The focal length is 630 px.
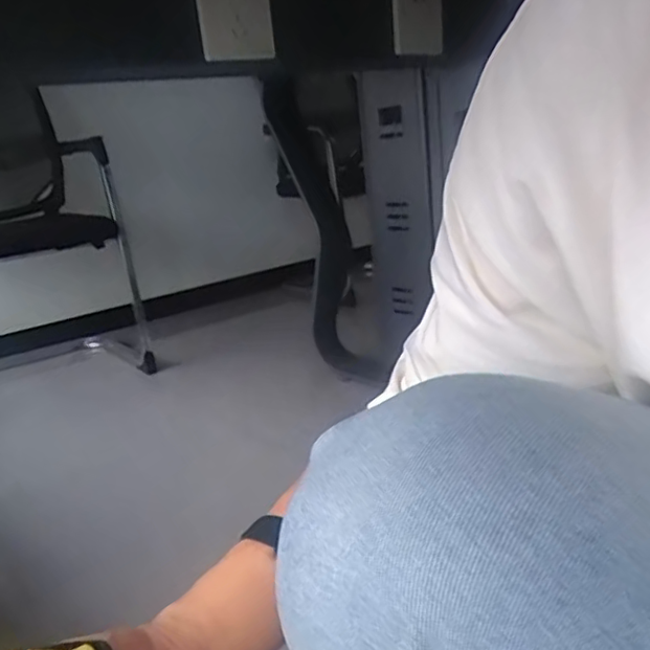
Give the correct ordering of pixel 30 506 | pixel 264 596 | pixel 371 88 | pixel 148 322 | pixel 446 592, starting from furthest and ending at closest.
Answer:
pixel 148 322 → pixel 30 506 → pixel 371 88 → pixel 264 596 → pixel 446 592

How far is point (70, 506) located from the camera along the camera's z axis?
2087mm

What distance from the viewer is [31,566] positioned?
1.990 meters

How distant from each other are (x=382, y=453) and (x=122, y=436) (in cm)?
215.5

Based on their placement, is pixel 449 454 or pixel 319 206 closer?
pixel 449 454

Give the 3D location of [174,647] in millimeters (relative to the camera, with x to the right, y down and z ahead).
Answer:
(-83, 177, 332)

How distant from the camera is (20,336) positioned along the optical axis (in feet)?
7.055

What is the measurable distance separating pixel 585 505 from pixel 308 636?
0.319 ft

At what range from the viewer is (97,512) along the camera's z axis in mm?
2160

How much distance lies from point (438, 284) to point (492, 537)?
211mm

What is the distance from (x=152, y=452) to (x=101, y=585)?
490 millimetres

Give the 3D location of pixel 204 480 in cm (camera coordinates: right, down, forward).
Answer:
(-47.6, 61.7, 243.2)

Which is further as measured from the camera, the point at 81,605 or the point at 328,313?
the point at 81,605

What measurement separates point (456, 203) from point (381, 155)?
40.16 inches

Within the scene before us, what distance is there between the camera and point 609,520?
169mm

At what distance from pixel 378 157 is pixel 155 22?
696mm

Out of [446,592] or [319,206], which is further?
[319,206]

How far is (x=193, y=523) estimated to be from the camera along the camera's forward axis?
7.894ft

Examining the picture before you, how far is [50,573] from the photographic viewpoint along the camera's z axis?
202.9 cm

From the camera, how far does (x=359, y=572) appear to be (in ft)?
0.572

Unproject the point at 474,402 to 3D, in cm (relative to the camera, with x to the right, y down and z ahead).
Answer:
(4.7, 2.4, 19.4)

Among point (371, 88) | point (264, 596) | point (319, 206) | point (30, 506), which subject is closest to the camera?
point (264, 596)

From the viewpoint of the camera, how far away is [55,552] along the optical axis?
6.730 ft
